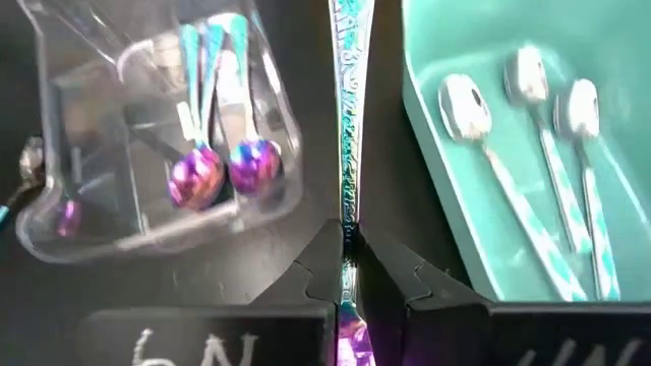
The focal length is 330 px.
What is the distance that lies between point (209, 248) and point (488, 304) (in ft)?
0.897

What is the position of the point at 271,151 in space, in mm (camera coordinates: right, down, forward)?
(-45, -24, 282)

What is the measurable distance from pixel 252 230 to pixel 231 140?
0.085 m

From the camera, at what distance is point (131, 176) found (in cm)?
30.5

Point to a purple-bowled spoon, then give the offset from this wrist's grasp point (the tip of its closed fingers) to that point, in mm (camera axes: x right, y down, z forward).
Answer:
[347, 121], offset (-3, -36, -10)

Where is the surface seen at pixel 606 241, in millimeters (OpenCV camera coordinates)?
(220, 48, 254)

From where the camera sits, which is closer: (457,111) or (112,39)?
(457,111)

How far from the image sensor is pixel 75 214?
300 mm

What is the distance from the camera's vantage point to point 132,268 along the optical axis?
281 millimetres

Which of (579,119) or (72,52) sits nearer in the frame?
(579,119)

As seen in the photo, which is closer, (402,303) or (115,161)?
(402,303)

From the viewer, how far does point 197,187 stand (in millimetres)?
263

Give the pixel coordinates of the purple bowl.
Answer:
(350, 341)

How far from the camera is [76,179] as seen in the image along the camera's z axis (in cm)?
30.9

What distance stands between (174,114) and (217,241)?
134 millimetres

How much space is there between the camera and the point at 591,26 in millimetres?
260

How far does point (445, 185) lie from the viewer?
0.237 meters

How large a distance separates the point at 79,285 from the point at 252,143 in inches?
7.56

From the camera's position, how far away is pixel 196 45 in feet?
1.113
